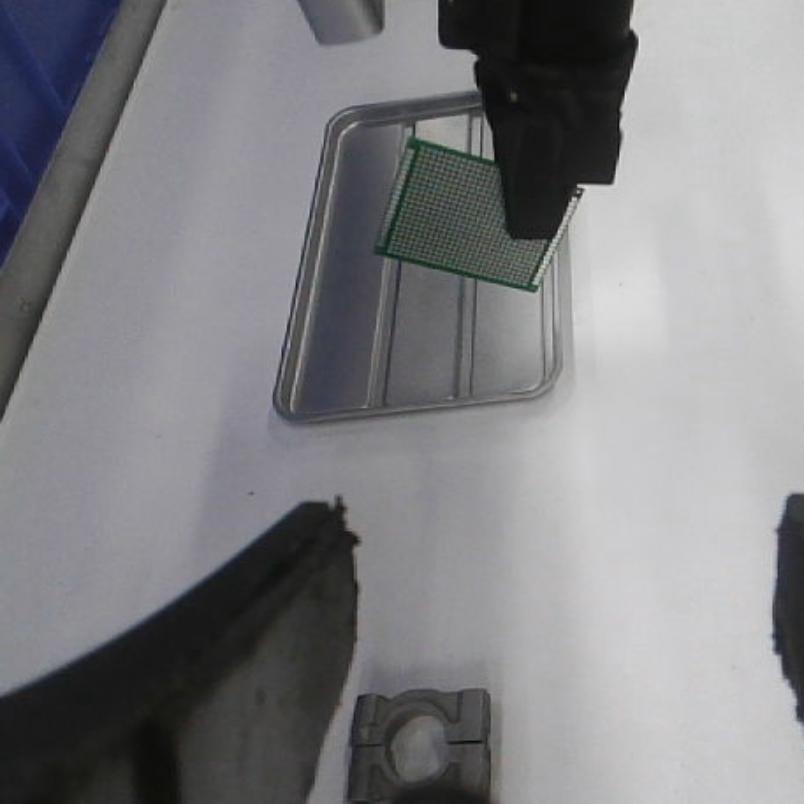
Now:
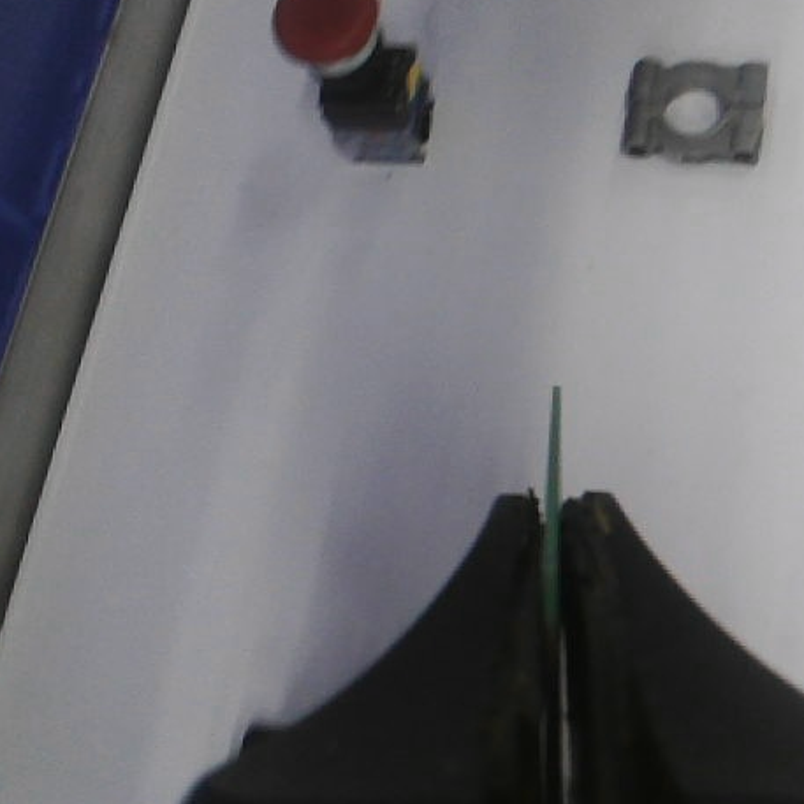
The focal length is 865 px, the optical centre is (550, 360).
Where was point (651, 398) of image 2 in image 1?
out of view
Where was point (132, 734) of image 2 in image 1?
out of view
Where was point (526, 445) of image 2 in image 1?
out of view
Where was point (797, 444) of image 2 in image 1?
out of view
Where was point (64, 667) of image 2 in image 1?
out of view
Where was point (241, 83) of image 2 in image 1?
out of view
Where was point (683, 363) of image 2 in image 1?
out of view
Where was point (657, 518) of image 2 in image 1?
out of view
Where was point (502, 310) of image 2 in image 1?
out of view
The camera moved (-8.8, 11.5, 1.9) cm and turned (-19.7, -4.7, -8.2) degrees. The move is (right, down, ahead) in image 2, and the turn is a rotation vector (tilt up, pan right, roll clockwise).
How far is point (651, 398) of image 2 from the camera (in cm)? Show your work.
In image 1: out of view, so can't triangulate
Depth by eye ≈ 30.9 cm
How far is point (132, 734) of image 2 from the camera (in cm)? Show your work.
In image 1: out of view, so can't triangulate
Depth by eye ≈ 30.1 cm
